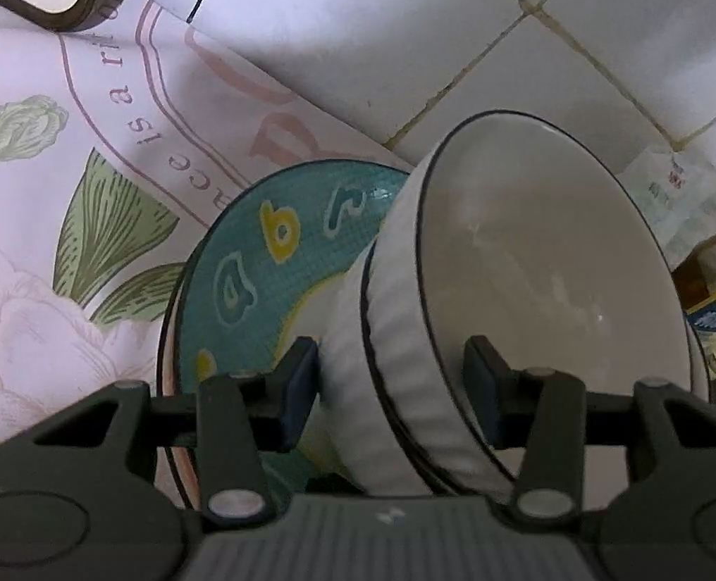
Camera-to-teal plate near (x=254, y=246) range? -> 18.0 cm.
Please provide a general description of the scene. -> White bowls with dark rims are tipped on their sides on a stack of plates, in front of a dark gripper. A pale pink cloth with floral designs and printed lettering lies to the left. White tiles with discoloured grout are visible at the top.
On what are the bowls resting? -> On a stack of plates.
Which is the more distant of pixel (x=129, y=208) and pixel (x=291, y=158)? -> Pixel (x=291, y=158).
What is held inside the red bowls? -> The bowls are white, and the visible one is empty.
